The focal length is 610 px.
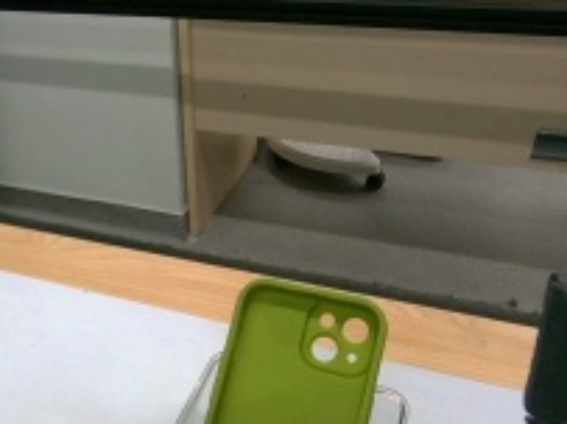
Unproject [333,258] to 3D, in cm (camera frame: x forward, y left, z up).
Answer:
(169.4, -13.0, -12.8)

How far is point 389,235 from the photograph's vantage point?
1808 mm

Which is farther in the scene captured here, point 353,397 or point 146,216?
point 146,216

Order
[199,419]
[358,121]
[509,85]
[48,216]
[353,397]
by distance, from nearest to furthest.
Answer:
1. [353,397]
2. [199,419]
3. [509,85]
4. [358,121]
5. [48,216]

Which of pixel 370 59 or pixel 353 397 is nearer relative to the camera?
pixel 353 397

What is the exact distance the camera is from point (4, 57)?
1583 millimetres

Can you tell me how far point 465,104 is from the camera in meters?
1.39

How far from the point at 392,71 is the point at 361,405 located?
1186 mm

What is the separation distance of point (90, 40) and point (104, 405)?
4.304 ft

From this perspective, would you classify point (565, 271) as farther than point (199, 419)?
Yes

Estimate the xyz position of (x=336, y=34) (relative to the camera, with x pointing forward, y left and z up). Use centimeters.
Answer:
(138.1, -10.8, 38.3)

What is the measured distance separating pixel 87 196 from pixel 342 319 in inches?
61.76

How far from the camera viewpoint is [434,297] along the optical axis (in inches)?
61.55

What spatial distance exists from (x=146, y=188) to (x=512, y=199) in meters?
1.14

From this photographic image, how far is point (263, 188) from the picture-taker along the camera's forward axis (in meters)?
2.04

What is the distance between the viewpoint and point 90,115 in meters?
1.61

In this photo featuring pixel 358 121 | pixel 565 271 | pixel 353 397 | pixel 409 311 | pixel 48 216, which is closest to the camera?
pixel 353 397

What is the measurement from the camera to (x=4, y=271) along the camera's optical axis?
530 millimetres

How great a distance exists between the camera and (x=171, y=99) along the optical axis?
153.1 cm

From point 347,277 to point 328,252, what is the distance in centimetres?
12.5

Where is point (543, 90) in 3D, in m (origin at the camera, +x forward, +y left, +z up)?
(1.337, -0.513, 0.241)

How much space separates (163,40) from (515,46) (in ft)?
2.49

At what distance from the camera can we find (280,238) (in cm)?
178.0
